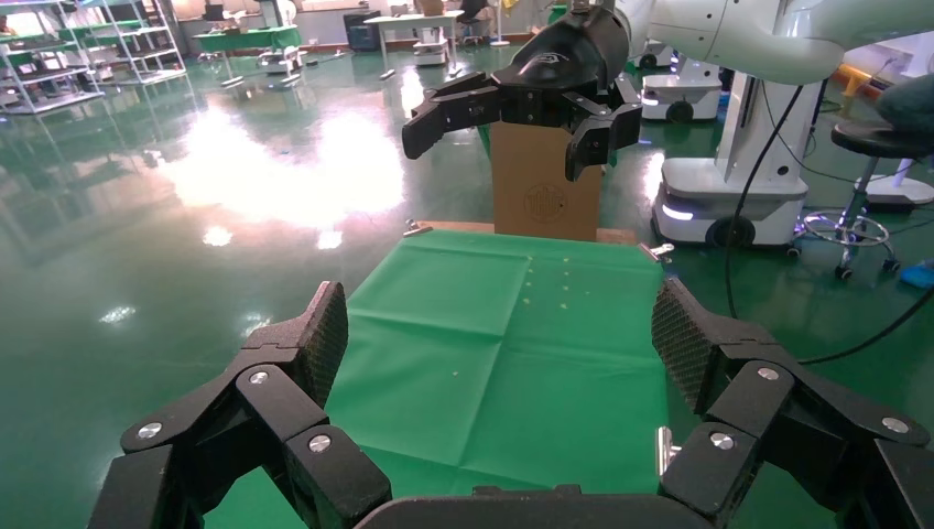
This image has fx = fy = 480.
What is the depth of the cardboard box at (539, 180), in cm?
174.5
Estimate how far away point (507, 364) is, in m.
0.79
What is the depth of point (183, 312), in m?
2.02
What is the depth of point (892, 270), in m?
2.04
